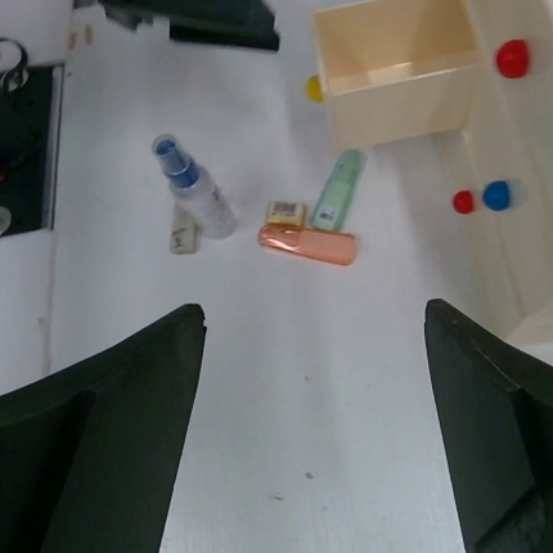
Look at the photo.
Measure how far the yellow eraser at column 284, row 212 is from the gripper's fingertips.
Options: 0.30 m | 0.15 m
0.30 m
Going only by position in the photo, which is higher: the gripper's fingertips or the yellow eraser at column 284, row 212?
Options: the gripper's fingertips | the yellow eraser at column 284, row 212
the yellow eraser at column 284, row 212
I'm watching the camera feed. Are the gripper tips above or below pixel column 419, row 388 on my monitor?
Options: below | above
above
